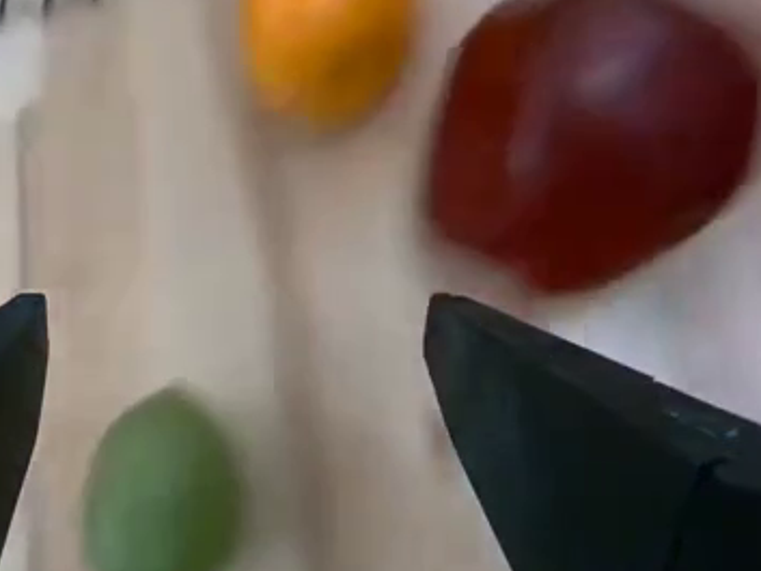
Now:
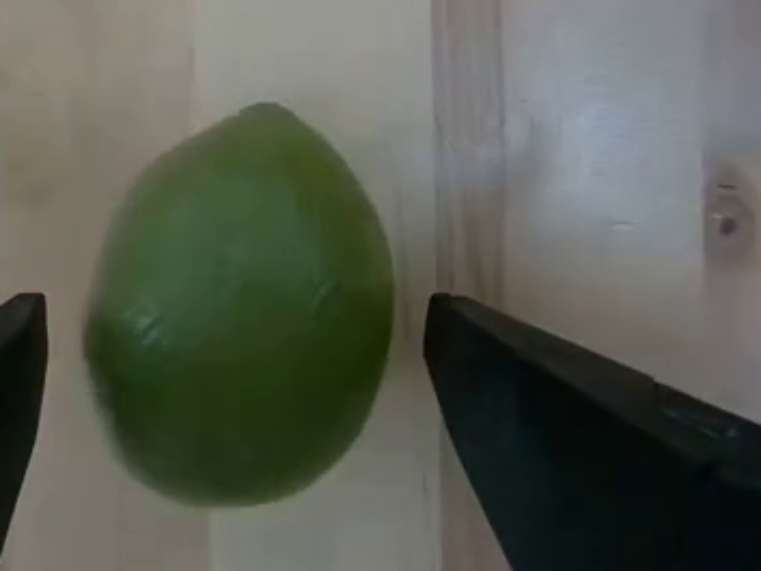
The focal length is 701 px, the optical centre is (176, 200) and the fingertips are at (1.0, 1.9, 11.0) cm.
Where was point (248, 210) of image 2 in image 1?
[158, 446]
